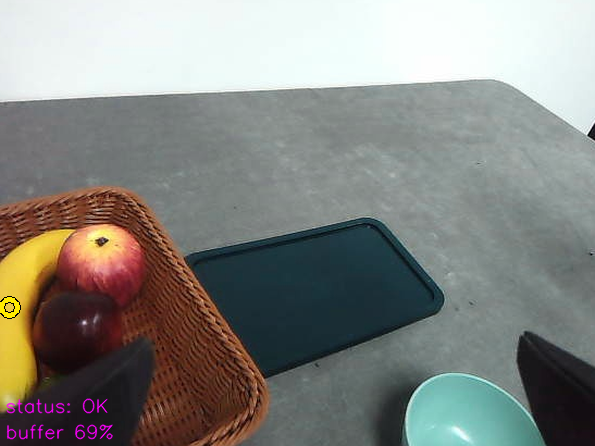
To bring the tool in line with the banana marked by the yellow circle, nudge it left.
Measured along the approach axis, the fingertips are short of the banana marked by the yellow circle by 232 mm.
